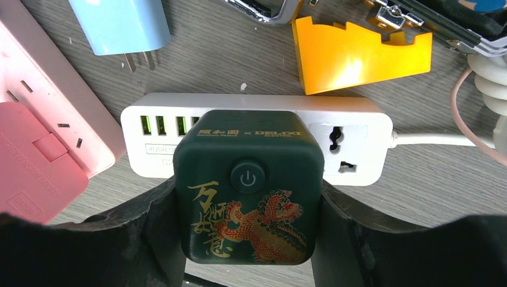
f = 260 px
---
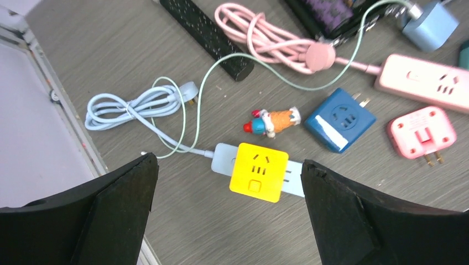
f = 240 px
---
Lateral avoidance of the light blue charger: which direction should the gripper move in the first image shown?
right
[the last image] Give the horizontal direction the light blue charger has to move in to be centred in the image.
left
